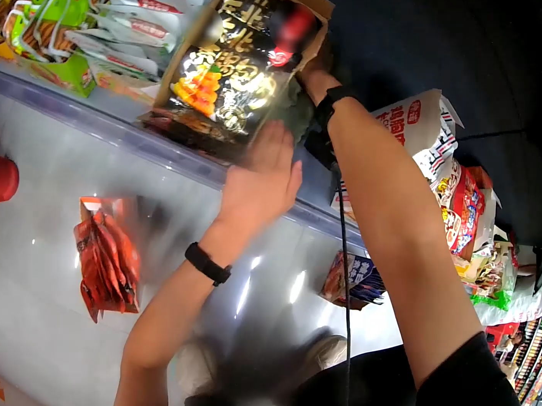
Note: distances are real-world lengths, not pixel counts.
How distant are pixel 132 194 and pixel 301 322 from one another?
0.500 meters

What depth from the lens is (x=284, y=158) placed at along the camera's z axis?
30.8 cm

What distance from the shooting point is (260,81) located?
0.222m

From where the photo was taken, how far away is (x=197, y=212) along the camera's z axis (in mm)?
440

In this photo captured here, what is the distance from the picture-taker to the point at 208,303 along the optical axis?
466 millimetres

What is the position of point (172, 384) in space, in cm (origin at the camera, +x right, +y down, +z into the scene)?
(-22.0, 40.8, 37.9)

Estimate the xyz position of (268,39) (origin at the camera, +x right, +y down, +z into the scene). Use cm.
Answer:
(-0.2, -17.7, 21.2)

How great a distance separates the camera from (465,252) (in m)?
0.439

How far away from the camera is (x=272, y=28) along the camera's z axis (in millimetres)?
210

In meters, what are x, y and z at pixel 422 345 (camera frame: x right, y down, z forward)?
(0.112, 0.105, 0.124)

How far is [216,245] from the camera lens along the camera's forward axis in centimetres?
28.7

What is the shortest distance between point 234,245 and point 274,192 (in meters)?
0.084

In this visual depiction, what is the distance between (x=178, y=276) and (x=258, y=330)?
0.331 metres

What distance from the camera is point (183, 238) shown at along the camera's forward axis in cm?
43.7

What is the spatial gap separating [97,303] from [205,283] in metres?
0.174

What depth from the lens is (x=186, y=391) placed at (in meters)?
0.376

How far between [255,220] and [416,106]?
0.292 m
